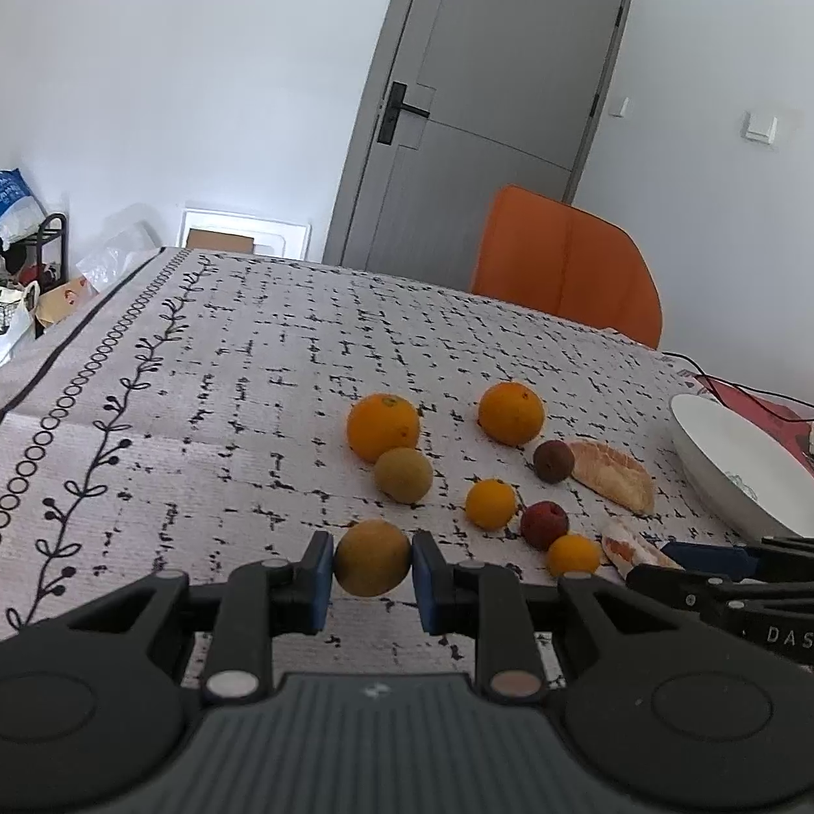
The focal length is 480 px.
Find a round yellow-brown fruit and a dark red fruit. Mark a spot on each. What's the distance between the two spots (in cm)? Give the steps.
Round yellow-brown fruit: at (370, 561), depth ≈ 13.5 cm
Dark red fruit: at (543, 523), depth ≈ 22.0 cm
Offset in the image plane ≈ 8.2 cm
Depth offset = 22.0 − 13.5 = 8.5 cm
Straight-line distance = √(offset in the image plane² + depth offset²) = √(8.2² + 8.5²) = 11.8 cm
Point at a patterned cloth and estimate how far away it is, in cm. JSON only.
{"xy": [172, 426], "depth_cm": 22.8}
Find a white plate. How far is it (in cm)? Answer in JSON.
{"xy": [713, 435], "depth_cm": 38.0}
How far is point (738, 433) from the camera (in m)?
0.383
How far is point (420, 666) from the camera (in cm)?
15.8
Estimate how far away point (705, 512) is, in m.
0.294
